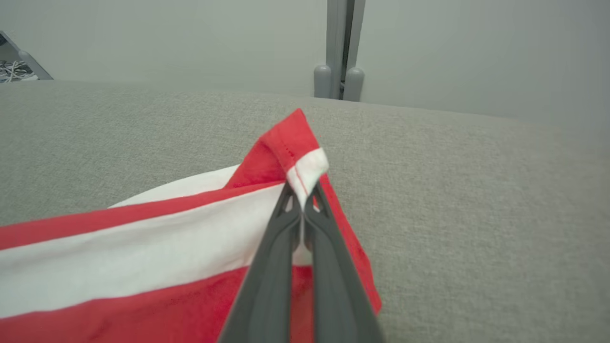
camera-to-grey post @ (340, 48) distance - 46.8cm
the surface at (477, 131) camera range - 22.7cm
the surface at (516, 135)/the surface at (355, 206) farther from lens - The surface at (516, 135)
